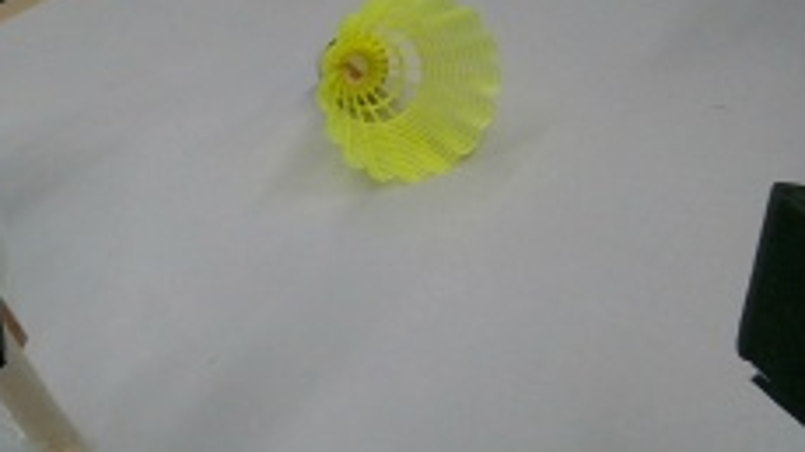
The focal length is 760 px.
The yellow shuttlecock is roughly 6.1 cm across.
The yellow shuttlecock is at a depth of 27.2 cm.
